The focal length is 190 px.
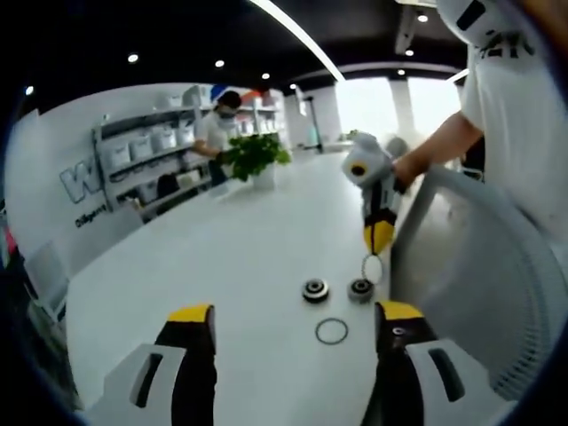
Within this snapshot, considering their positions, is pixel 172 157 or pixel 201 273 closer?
pixel 201 273

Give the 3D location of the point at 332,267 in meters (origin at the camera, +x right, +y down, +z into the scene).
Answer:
(0.080, 0.094, 0.346)

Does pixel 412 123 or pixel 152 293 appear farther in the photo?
pixel 412 123

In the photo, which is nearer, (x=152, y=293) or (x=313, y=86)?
(x=152, y=293)

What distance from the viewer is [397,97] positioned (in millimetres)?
3483

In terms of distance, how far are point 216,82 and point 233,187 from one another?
2.980m

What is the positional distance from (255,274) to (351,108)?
5077mm

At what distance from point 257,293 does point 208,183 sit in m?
2.904

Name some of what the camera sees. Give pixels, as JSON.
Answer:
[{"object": "held ring", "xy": [373, 269]}]

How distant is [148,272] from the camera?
1.387 feet

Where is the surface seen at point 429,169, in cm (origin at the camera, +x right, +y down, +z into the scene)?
(26.0, -9.0, 27.3)

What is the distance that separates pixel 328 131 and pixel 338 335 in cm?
516.5

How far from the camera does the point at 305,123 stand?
4.569m

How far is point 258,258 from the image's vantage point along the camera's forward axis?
0.418m

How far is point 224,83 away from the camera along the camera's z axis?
9.442ft

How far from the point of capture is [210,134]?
140.0 centimetres

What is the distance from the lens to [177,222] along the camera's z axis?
787 mm

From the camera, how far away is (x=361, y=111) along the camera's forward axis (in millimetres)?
4054
